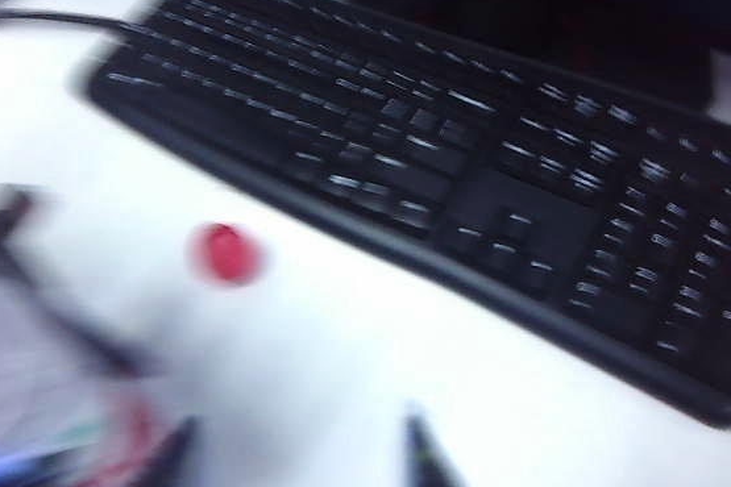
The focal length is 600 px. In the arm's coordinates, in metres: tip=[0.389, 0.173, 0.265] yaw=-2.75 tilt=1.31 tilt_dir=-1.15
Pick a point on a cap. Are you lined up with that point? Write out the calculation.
Cap: pixel (229, 253)
Spot straight below the gripper: below the picture
Error right in the picture ≈ -0.081 m
Error up in the picture ≈ 0.153 m
Picture right, in the arm's axes = (cos(yaw), sin(yaw)) = (cos(-2.75), sin(-2.75)) = (-0.924, -0.382)
Picture up, in the arm's axes = (-sin(yaw), cos(yaw)) = (0.382, -0.924)
Move = error right × picture right + error up × picture up = -0.081 × (-0.924, -0.382) + 0.153 × (0.382, -0.924) = (0.133, -0.110) m
Goal = tip + move = (0.389, 0.173) + (0.133, -0.110) = (0.522, 0.063) m
Distance to move = √(0.133² + (-0.110)²) = 0.173 m
Lined up (within 0.02 m)? 0.173 ≥ 0.02, so no
